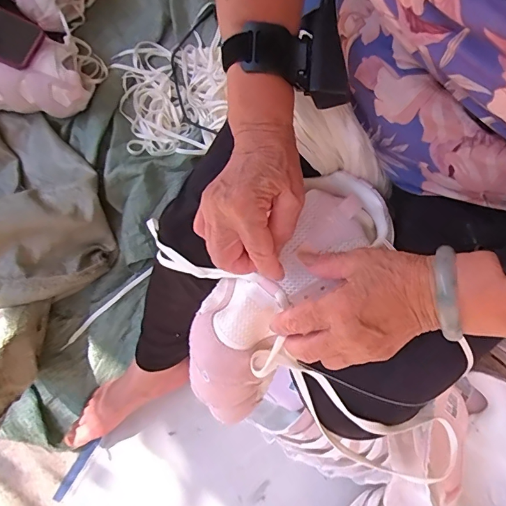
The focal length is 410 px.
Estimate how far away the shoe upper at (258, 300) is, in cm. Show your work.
Opposite edges: (369, 186), (196, 397)
Actual span ~ 25.1 cm
Span in the image = sqrt((369 - 196)**2 + (397 - 186)**2) = 273 px
Distance from the camera = focal length * actual span / span in the image = 410 * 25.1 / 273 = 37.7 cm
